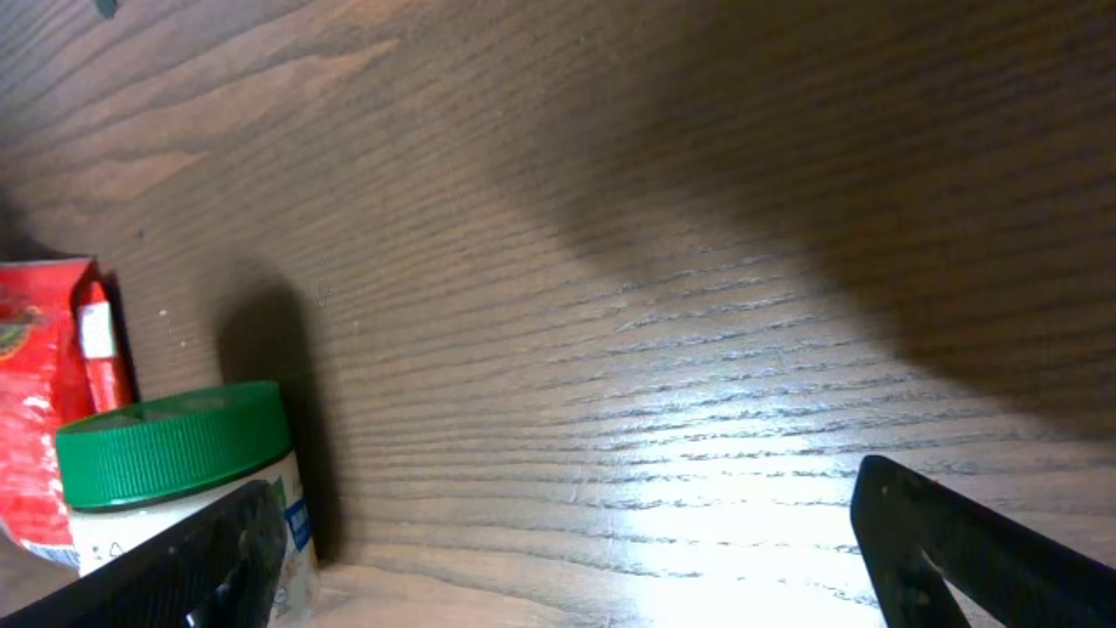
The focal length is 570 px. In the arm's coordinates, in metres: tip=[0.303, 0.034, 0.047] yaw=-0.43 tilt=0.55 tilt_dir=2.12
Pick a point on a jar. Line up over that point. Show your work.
Jar: pixel (157, 456)
Spot straight below the gripper: (658, 417)
Error right in the picture ≈ -0.137 m
Error up in the picture ≈ -0.018 m
Picture right, in the arm's axes = (cos(yaw), sin(yaw)) = (cos(-0.43), sin(-0.43)) = (0.909, -0.417)
Picture up, in the arm's axes = (-sin(yaw), cos(yaw)) = (0.417, 0.909)
Move = error right × picture right + error up × picture up = -0.137 × (0.909, -0.417) + (-0.018) × (0.417, 0.909) = (-0.132, 0.041) m
Goal = tip + move = (0.303, 0.034) + (-0.132, 0.041) = (0.171, 0.075) m
Distance to move = √((-0.132)² + 0.041²) = 0.138 m
Already lined up (within 0.02 m)? 0.138 ≥ 0.02, so no
